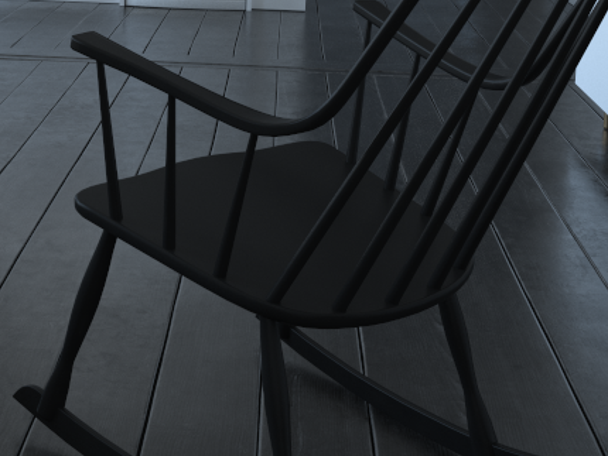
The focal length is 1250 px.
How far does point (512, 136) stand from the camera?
1.57 meters

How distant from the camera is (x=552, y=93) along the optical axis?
1.60 m

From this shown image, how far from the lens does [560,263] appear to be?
110 inches

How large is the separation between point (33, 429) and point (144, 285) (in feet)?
1.99

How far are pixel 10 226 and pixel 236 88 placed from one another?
157 cm

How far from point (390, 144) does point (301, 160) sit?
1.63m

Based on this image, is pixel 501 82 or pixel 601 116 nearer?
pixel 501 82

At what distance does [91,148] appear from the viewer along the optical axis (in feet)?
11.3

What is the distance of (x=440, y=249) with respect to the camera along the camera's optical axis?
72.3 inches

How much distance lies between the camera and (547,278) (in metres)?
2.71

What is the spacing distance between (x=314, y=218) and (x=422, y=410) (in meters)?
0.37

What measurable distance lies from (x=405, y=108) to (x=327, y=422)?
2.50ft

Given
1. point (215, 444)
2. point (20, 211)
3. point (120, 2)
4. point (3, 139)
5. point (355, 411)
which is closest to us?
point (215, 444)

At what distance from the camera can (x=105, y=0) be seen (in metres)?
5.85

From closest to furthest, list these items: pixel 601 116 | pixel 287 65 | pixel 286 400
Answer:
pixel 286 400, pixel 601 116, pixel 287 65

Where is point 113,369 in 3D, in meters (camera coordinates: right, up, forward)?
(-0.32, -0.24, 2.18)

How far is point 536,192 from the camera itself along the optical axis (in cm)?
328

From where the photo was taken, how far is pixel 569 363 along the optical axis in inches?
91.7

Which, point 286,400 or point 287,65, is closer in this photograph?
point 286,400

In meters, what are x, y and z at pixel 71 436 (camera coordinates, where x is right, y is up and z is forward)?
(-0.34, -0.30, 1.90)

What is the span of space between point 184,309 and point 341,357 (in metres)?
0.33

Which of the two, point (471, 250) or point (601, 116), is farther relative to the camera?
point (601, 116)

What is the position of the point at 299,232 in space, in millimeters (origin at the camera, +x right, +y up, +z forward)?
(-8, -4, 1802)
